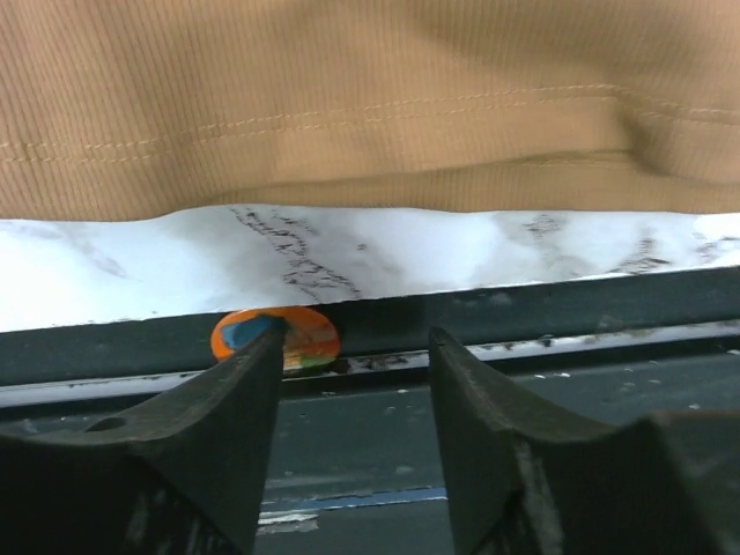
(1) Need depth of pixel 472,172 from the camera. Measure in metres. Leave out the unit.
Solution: 0.11
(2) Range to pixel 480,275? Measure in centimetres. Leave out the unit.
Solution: 13
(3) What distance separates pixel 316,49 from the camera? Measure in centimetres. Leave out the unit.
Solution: 9
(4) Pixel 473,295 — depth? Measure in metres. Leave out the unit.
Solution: 0.14
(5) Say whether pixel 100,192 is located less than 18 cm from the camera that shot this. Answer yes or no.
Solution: yes
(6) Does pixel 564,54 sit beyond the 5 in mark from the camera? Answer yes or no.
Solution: no
